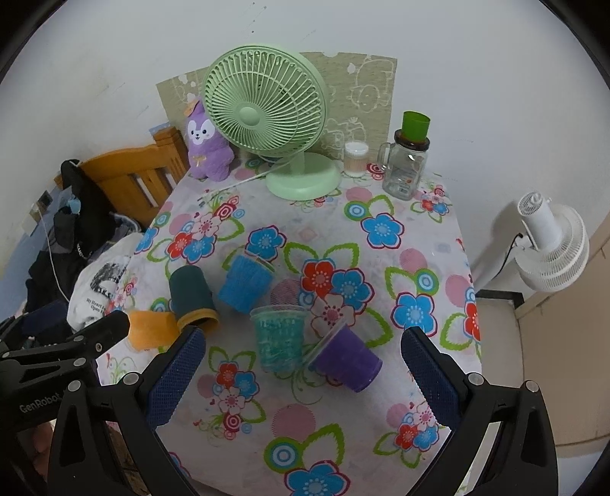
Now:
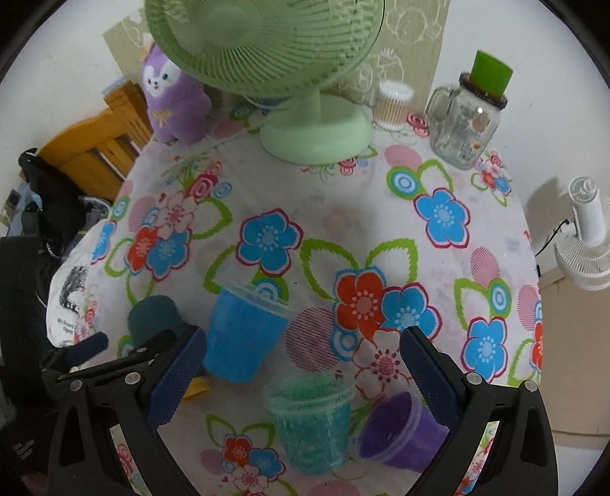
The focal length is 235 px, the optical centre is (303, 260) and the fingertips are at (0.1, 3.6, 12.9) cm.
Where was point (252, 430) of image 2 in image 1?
[239, 357]
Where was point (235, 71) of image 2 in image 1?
[252, 142]
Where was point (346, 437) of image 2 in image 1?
[300, 350]
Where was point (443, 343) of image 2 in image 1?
[375, 306]
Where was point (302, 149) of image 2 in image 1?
[291, 191]
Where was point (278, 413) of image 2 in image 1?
[257, 315]
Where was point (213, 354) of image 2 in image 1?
[226, 291]
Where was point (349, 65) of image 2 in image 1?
[312, 139]
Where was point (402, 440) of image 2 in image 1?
[331, 338]
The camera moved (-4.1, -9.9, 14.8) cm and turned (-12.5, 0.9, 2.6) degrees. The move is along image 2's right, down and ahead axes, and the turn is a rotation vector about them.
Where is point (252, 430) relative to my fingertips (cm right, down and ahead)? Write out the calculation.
Same point in image 1: (239, 357)
Lens distortion: too large to triangulate
Depth ≈ 18.9 cm
Right of the camera ≈ -5.2 cm
Down from the camera ≈ 17.3 cm
From the fingertips = (right, down, depth) − fingertips = (-5.2, 17.3, 18.9) − (0.1, 3.6, 12.9) = (-5.3, 13.7, 6.0) cm
Between the fingers? no
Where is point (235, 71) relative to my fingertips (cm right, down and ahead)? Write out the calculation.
Same point in image 1: (252, 142)
Lens distortion: too large to triangulate
Depth ≈ 15.1 cm
Right of the camera ≈ -6.0 cm
Down from the camera ≈ -16.7 cm
From the fingertips = (right, down, depth) − fingertips = (-6.0, -16.7, 15.1) − (0.1, 3.6, 12.9) = (-6.1, -20.3, 2.2) cm
Between the fingers? no
